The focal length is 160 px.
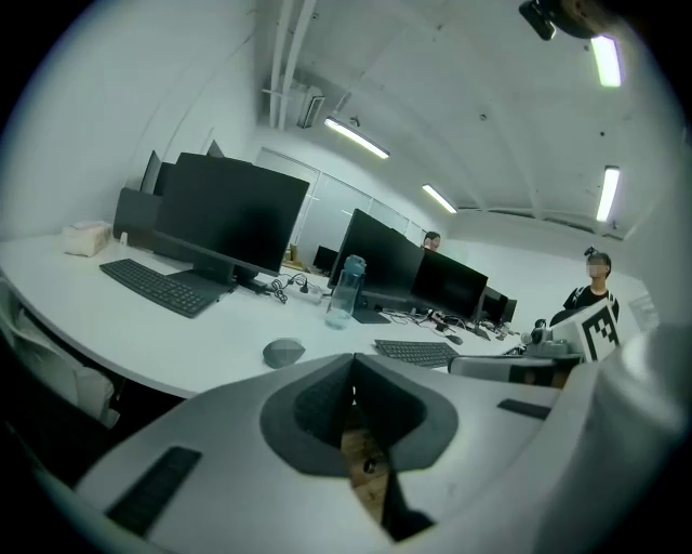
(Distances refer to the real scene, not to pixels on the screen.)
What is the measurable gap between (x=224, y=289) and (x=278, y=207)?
1.084 feet

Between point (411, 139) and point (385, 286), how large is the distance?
3.303 metres

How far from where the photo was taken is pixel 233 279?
1.945 ft

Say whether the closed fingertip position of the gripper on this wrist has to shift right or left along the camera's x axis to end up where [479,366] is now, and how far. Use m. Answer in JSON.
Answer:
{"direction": "right", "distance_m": 0.118}

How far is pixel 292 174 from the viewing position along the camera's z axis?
2.536m

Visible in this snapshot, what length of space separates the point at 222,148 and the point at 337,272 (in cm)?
236.2

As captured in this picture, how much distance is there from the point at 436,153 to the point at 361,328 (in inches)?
144.19

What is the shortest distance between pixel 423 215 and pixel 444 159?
146.4 centimetres

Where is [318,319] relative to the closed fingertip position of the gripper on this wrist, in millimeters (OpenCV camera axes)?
(-122, 107, 468)

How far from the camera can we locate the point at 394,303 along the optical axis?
40.18 inches

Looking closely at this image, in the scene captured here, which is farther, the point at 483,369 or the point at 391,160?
the point at 391,160

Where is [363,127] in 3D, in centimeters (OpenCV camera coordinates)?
(28.2, -296.9, 258.0)

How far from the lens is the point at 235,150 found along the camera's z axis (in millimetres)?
1784

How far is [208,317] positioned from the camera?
32.2cm

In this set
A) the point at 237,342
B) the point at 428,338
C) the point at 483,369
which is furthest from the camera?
the point at 428,338

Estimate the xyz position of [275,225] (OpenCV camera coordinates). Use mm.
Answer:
(-232, -157, 471)

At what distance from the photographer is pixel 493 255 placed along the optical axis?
3.075 m

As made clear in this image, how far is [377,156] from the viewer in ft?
9.874

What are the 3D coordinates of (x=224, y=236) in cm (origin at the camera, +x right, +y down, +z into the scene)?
(-39.9, -12.6, 43.8)

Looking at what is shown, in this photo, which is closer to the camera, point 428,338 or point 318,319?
point 318,319

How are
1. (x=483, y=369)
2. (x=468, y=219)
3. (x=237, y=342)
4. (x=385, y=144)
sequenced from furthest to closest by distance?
(x=468, y=219) → (x=385, y=144) → (x=237, y=342) → (x=483, y=369)

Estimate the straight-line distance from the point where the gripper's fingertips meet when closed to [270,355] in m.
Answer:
0.257

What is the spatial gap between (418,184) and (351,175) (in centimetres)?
179.8

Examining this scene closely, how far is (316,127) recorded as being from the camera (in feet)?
7.958

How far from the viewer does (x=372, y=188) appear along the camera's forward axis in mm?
3160

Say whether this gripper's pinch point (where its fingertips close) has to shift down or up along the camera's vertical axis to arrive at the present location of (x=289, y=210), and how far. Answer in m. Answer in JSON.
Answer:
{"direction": "up", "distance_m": 0.259}

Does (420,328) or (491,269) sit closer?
(420,328)
